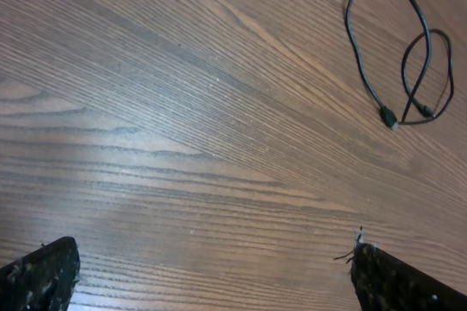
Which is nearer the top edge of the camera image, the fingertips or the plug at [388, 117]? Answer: the plug at [388, 117]
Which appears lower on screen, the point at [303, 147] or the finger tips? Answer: the finger tips
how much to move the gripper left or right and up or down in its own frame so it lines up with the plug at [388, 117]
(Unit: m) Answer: 0.252 m to the right; 0.059 m down
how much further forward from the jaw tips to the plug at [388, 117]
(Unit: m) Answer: 0.329 m
